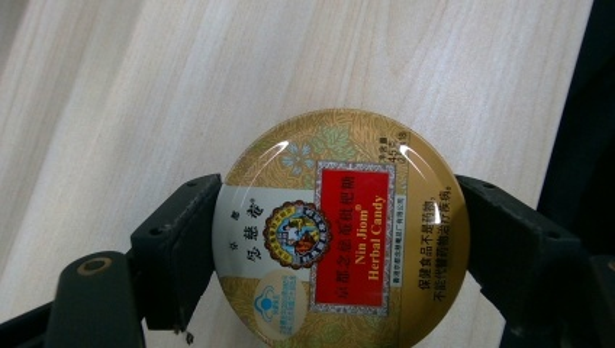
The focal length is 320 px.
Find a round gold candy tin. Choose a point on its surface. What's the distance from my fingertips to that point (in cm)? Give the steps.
Where the fingertips would meet: pixel (334, 195), depth ≈ 11.4 cm
Round gold candy tin: pixel (343, 229), depth ≈ 8.0 cm
Forward = object depth - fingertip depth = 8.0 - 11.4 = -3.4 cm
Right of the fingertips ≈ -0.1 cm
Down from the fingertips ≈ 0.7 cm
Total distance = √(forward² + right² + down²) = √((-3.4)² + (-0.1)² + 0.7²) = 3.5 cm
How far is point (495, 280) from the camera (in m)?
0.078
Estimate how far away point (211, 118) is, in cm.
12.2
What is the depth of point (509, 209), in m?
0.075
